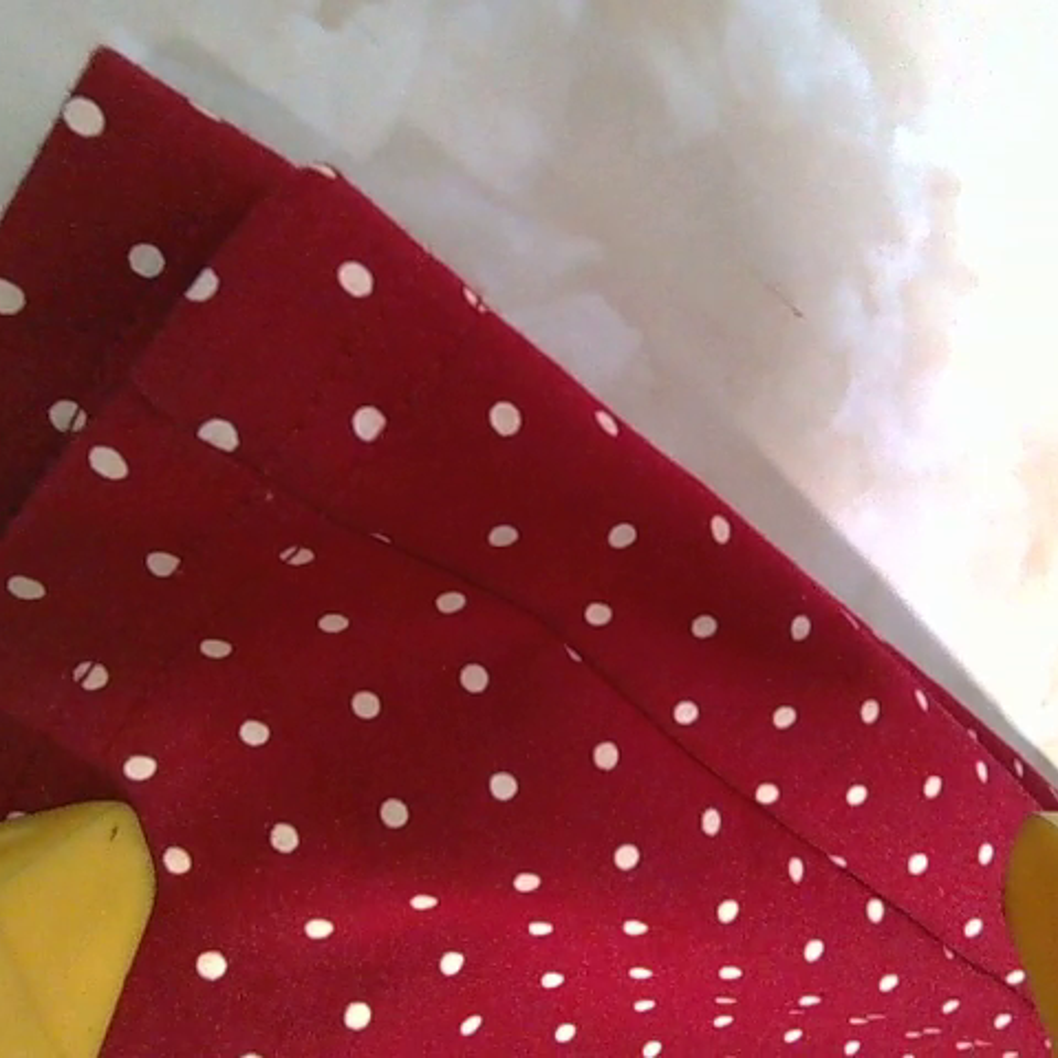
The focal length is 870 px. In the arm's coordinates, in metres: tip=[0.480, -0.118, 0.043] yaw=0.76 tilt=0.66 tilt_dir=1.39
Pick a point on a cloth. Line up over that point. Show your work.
Cloth: pixel (501, 759)
Going straight down, the gripper lands at: (512, 807)
Gap right in the picture: about -0.002 m
Gap up in the picture: about 0.006 m
Picture right, in the arm's axes = (cos(yaw), sin(yaw)) = (cos(0.76), sin(0.76)) = (0.725, 0.689)
Picture up, in the arm's axes = (-sin(yaw), cos(yaw)) = (-0.689, 0.725)
Move = gap right * picture right + gap up * picture up = -0.002 * (0.725, 0.689) + 0.006 * (-0.689, 0.725) = (-0.006, 0.003) m
Goal = tip + move = (0.480, -0.118) + (-0.006, 0.003) = (0.474, -0.115) m
Length of the move = sqrt((-0.006)^2 + 0.003^2) = 0.007 m
Already lined up (within 0.02 m)? 0.007 < 0.02, so yes
